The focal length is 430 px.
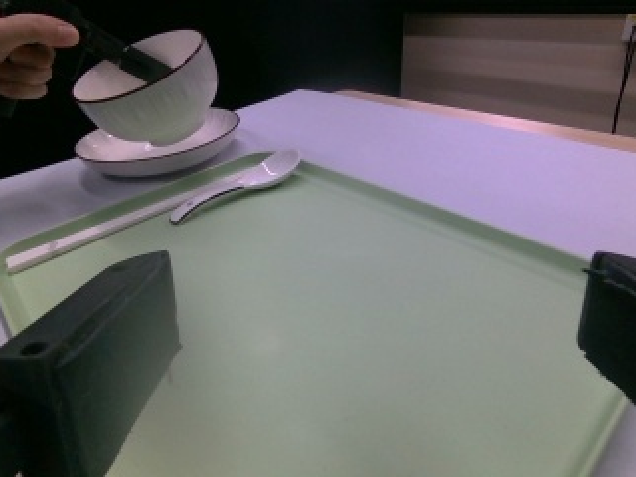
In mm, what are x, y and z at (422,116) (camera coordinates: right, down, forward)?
(134, -156, 546)

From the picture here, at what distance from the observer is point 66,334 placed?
0.204 feet

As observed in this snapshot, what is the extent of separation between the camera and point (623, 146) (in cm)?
45.1

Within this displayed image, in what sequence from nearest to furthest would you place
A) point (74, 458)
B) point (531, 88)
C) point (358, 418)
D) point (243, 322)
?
point (74, 458)
point (358, 418)
point (243, 322)
point (531, 88)

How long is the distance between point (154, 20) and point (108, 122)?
28.73 inches

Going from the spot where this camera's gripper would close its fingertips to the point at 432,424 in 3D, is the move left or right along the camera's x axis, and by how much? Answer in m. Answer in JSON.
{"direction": "right", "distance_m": 0.036}

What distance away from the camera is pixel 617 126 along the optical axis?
1.367 metres

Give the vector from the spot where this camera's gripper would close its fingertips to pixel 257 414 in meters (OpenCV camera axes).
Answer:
(-0.042, 0.075, 0.089)

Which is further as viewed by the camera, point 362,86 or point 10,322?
point 362,86

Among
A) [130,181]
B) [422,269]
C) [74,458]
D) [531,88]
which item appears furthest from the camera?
[531,88]

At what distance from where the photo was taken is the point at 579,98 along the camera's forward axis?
4.626ft

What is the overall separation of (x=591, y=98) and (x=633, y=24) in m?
0.234

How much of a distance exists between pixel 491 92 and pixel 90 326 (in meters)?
1.795

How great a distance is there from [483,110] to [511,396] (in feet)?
5.528

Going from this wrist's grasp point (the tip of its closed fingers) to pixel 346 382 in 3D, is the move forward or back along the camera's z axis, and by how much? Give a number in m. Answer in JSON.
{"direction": "forward", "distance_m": 0.098}

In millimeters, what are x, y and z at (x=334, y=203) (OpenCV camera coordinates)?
(15, -29, 362)

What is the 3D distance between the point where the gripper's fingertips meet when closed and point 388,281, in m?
0.163

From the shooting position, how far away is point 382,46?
5.139ft

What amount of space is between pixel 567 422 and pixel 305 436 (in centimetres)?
11.3

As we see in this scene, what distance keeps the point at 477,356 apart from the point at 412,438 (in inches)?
2.25

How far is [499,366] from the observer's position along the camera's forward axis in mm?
206

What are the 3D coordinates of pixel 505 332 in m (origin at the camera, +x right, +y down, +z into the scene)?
(0.100, 0.050, 0.224)

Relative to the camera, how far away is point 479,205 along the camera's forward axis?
1.125 ft

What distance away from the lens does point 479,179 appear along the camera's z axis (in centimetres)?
38.1

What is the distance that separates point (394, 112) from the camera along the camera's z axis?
57.3cm

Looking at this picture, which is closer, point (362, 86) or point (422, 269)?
point (422, 269)

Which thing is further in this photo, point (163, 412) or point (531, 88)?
point (531, 88)
